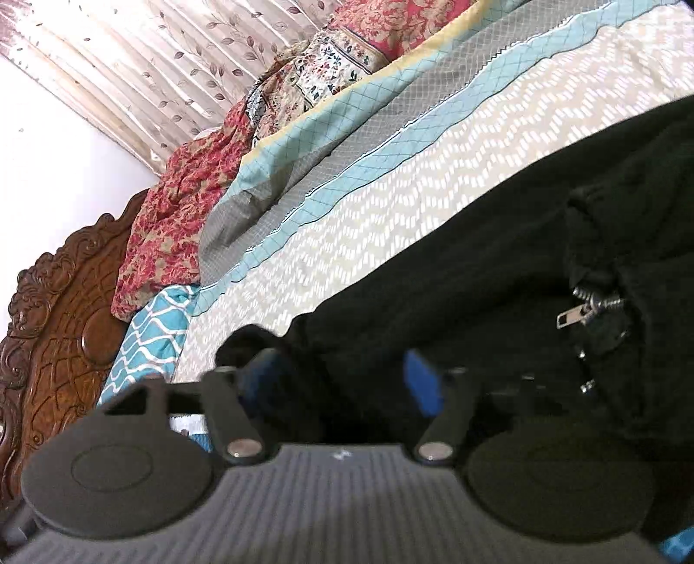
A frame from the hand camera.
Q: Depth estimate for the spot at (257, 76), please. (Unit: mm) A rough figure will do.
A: 1124
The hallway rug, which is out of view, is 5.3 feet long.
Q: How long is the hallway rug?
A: The hallway rug is 5.3 feet long.
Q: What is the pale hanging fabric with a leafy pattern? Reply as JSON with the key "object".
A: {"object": "curtain"}
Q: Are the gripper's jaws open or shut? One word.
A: Open
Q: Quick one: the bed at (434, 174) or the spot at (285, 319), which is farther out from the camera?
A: spot at (285, 319)
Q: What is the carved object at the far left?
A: A wooden headboard
